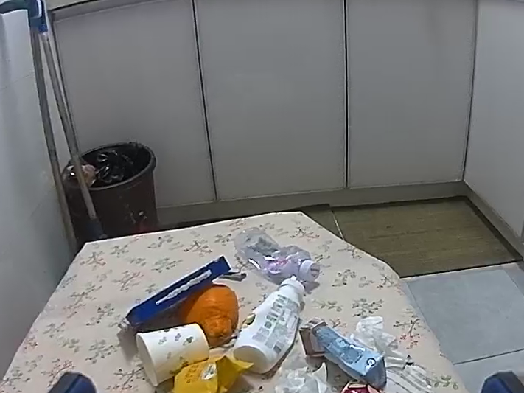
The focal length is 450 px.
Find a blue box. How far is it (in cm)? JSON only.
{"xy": [179, 290], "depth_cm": 60.7}
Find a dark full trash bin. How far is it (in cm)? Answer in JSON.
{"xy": [119, 189], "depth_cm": 102.6}
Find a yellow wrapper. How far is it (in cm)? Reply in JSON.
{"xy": [203, 385], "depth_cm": 50.1}
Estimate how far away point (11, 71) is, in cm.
78.4
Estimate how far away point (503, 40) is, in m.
0.996
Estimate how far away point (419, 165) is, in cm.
134.9
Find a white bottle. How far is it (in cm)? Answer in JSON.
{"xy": [271, 327], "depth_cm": 60.0}
